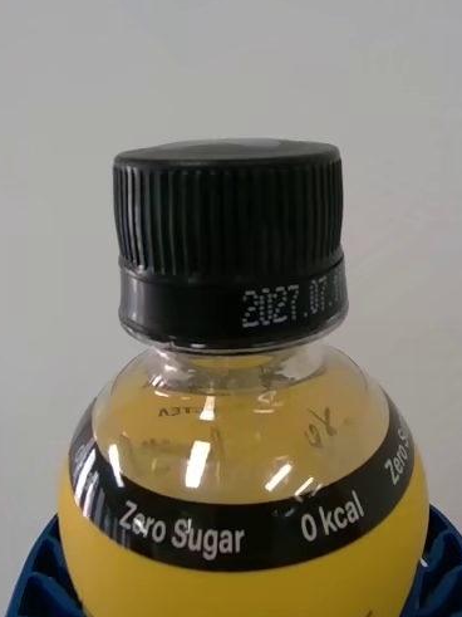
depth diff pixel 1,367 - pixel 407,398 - 15.3 cm
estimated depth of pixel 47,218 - 34.3 cm
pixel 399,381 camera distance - 23.4 cm
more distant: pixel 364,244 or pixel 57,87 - pixel 57,87
